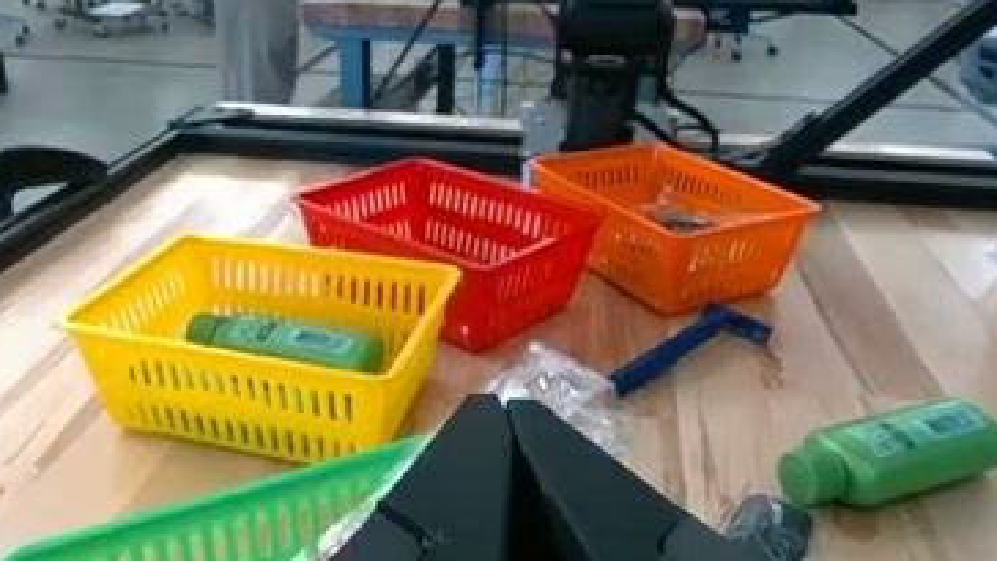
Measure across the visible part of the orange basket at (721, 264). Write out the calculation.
True span ~ 16.3 cm
Edges: (534, 177), (781, 275)
Span in pixels = sqrt((781 - 534)**2 + (275 - 177)**2) = 266 px
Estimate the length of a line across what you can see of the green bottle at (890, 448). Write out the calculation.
True span ~ 3.3 cm
Edges: (883, 416), (902, 496)
Span in pixels = sqrt((902 - 883)**2 + (496 - 416)**2) = 82 px
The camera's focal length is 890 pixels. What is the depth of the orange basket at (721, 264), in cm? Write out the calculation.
Depth = focal length * true span / span in pixels = 890 * 16.3 / 266 = 54.5 cm
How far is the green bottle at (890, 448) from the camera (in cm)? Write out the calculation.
Depth = focal length * true span / span in pixels = 890 * 3.3 / 82 = 35.8 cm
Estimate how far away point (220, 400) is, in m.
0.377
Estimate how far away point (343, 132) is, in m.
0.815
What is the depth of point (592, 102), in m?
0.717
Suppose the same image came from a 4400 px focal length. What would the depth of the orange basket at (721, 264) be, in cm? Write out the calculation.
Depth = focal length * true span / span in pixels = 4400 * 16.3 / 266 = 269.6 cm
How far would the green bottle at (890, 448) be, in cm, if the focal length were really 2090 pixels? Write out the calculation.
Depth = focal length * true span / span in pixels = 2090 * 3.3 / 82 = 84.1 cm
